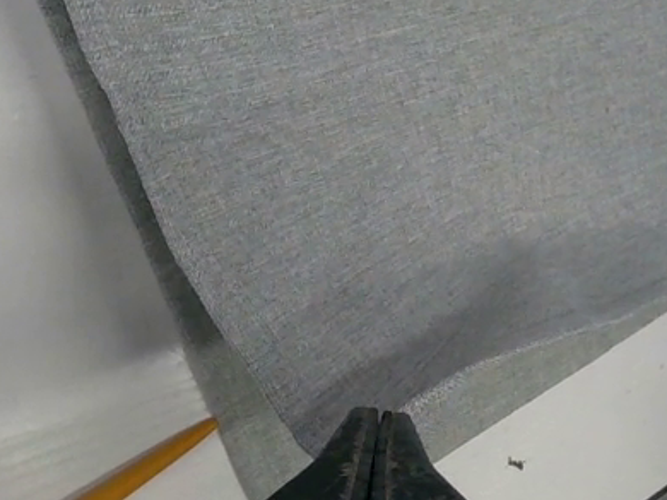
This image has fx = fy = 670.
Input: how far do the fingers have to go forward to get to the napkin @ (x=539, y=185)
[mm] Spell it out.
Output: one hundred fifty-three millimetres
Input: Please say if the napkin @ (x=539, y=185) is on the left or right of the tool.
Output: right
